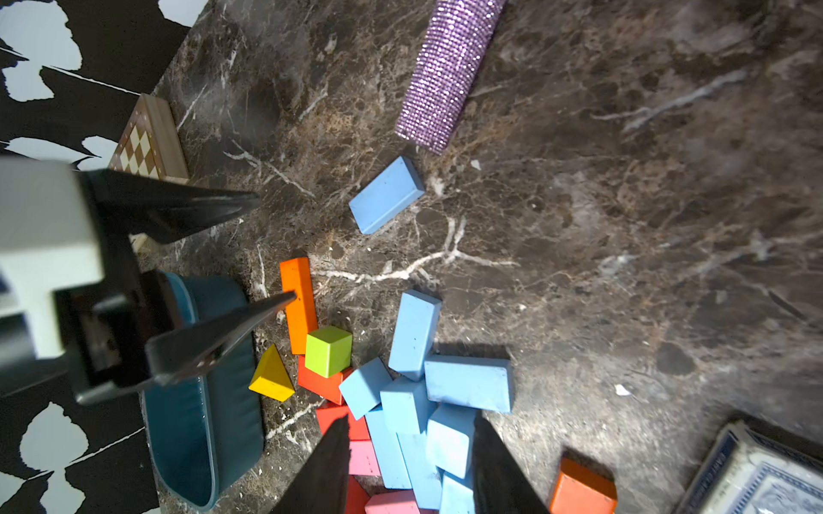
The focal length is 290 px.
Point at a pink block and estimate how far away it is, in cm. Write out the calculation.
Position in the image: (364, 459)
Edge pixels: (364, 440), (364, 475)
Size in the image = 475 - 440 = 35 px
Real size ≈ 3.0 cm
Distance = focal length · real size / size in the image = 290 · 3.0 / 35 = 24.9 cm
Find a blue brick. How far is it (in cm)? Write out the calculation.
Position in the image: (464, 381)
Edge pixels: (426, 381), (513, 386)
Size in the image = √((513 - 426)² + (386 - 381)²) = 87 px
Real size ≈ 6.2 cm
Distance = focal length · real size / size in the image = 290 · 6.2 / 87 = 20.7 cm
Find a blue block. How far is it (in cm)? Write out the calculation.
Position in the image: (395, 188)
Edge pixels: (354, 219), (416, 172)
Size in the image = √((416 - 354)² + (219 - 172)²) = 78 px
Real size ≈ 6.3 cm
Distance = focal length · real size / size in the image = 290 · 6.3 / 78 = 23.4 cm
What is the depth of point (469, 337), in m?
0.214
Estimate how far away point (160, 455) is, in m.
0.368
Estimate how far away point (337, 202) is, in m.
0.270
